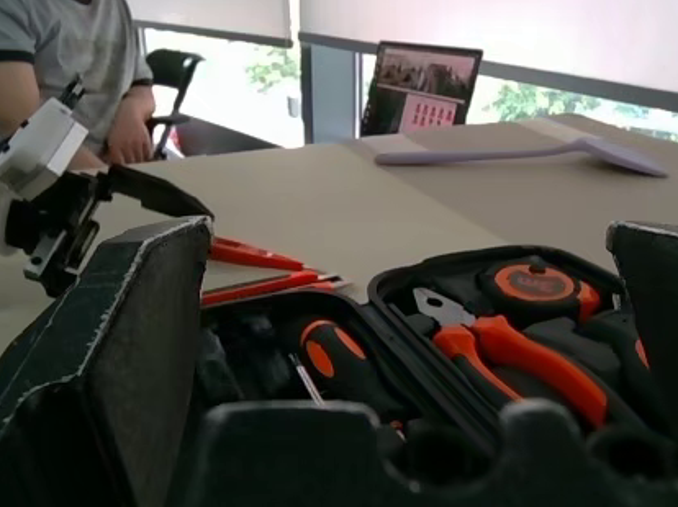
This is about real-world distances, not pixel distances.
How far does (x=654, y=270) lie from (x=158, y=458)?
6.9cm

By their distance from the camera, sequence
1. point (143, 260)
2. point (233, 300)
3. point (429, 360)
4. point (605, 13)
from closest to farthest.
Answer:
point (143, 260) < point (429, 360) < point (233, 300) < point (605, 13)

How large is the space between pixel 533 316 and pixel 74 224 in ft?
0.878

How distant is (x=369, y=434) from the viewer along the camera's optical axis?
0.167 feet

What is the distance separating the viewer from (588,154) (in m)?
0.737

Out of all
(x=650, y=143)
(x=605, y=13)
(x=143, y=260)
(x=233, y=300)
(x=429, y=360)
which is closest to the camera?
(x=143, y=260)

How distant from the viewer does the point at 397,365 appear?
0.303m

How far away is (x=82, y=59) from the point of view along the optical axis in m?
1.204

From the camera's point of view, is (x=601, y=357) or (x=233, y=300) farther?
(x=233, y=300)

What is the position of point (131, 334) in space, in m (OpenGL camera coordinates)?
(-0.022, -0.008, -0.069)

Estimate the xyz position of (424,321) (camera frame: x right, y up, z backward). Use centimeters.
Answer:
(4.6, -3.5, -34.4)

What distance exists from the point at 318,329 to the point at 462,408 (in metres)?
0.092

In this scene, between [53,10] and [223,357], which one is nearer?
[223,357]

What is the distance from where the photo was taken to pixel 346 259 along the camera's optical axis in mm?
481

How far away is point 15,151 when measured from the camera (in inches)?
13.88

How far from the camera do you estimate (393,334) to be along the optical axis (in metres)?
0.326

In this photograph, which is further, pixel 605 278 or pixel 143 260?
pixel 605 278

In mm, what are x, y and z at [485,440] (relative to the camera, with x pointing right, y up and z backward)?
(57, -72, -251)

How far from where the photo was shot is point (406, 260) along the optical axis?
0.480 meters

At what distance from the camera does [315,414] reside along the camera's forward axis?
53 mm

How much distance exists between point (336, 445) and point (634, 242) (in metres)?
0.064

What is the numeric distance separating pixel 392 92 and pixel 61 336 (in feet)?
3.984

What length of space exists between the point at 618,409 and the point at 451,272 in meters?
0.153
